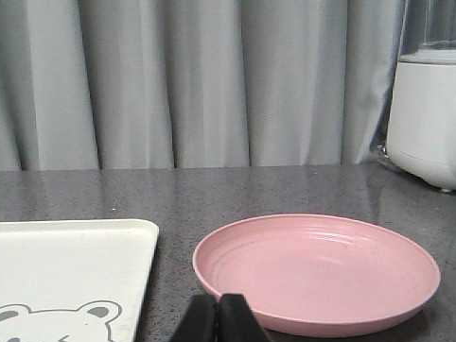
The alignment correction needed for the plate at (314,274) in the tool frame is 9 centimetres to the right and 13 centimetres down.
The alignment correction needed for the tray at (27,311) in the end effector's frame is 15 centimetres to the left and 13 centimetres down.
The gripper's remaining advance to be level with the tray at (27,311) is 22 centimetres.
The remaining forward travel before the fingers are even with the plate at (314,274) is 26 centimetres.
